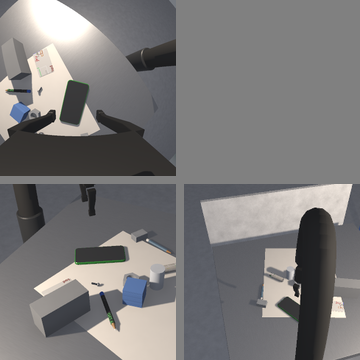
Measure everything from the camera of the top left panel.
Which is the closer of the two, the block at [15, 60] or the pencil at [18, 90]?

Of the two, the block at [15, 60] and the pencil at [18, 90], the one nearest the camera is the block.

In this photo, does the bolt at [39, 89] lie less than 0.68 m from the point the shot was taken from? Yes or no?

yes

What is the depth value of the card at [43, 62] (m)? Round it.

The depth at the card at [43, 62] is 0.28 m.

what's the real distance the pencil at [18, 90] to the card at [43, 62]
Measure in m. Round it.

The segment joining the pencil at [18, 90] and the card at [43, 62] has a length of 0.13 m.

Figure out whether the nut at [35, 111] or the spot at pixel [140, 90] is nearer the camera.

Of the spot at pixel [140, 90] and the nut at [35, 111], the lower depth value goes to the nut at [35, 111].

